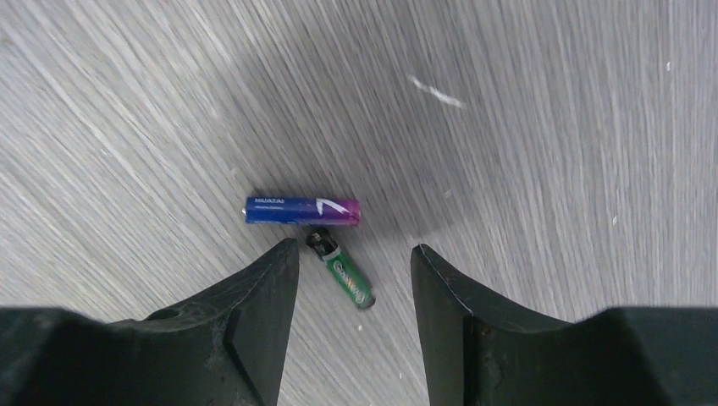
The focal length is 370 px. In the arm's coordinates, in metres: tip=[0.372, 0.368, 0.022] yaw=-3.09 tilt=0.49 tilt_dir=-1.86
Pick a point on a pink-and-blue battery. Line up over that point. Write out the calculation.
Pink-and-blue battery: at (267, 211)
Spot straight below the gripper: (351, 237)
Offset right in the picture ≈ -0.032 m
Offset up in the picture ≈ 0.019 m
Picture right, in the arm's axes = (cos(yaw), sin(yaw)) = (cos(-3.09), sin(-3.09)) = (-0.999, -0.052)
Picture up, in the arm's axes = (-sin(yaw), cos(yaw)) = (0.052, -0.999)
Move = offset right × picture right + offset up × picture up = -0.032 × (-0.999, -0.052) + 0.019 × (0.052, -0.999) = (0.033, -0.017) m
New position = tip + move = (0.372, 0.368) + (0.033, -0.017) = (0.405, 0.351) m
Length of the move = √(0.033² + (-0.017)²) = 0.037 m
Lined up already (within 0.02 m)? 0.037 ≥ 0.02, so no
